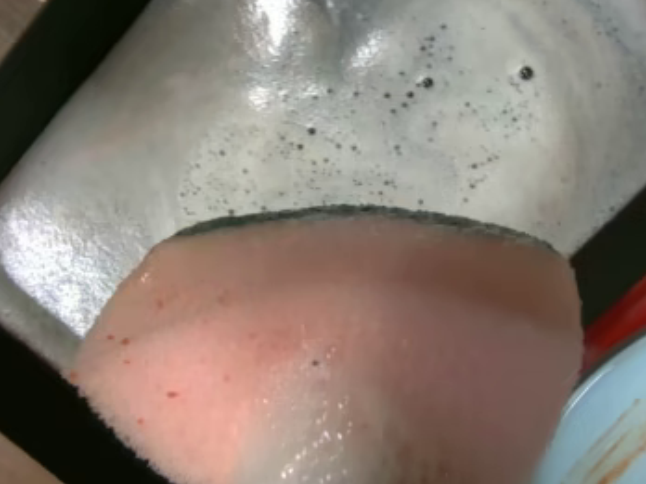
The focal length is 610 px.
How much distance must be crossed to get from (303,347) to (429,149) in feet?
0.52

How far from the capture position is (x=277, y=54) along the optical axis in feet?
0.71

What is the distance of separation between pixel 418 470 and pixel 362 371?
12 mm

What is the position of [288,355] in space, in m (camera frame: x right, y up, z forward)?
(-0.004, -0.013, 0.070)

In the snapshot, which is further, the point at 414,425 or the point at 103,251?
the point at 103,251

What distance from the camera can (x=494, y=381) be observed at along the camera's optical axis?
0.07m

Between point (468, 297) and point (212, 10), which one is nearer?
point (468, 297)

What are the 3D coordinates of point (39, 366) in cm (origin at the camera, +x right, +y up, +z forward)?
(-11.2, -5.0, 25.0)

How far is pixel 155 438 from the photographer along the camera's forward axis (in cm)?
7.5

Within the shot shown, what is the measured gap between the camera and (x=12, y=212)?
9.52 inches

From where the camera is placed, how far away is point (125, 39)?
0.22m

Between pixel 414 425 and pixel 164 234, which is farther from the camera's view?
pixel 164 234

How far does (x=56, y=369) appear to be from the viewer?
0.25 metres

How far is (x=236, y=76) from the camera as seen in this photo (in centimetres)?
22.1

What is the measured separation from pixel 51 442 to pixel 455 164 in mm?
177

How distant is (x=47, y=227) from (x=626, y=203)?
0.714 feet

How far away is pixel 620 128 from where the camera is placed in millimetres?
205

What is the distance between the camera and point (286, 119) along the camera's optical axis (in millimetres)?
221

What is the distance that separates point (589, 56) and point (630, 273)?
0.08 meters

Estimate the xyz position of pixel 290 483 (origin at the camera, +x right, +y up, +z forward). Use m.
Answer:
(-0.003, -0.027, 0.067)

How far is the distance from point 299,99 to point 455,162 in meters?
0.06
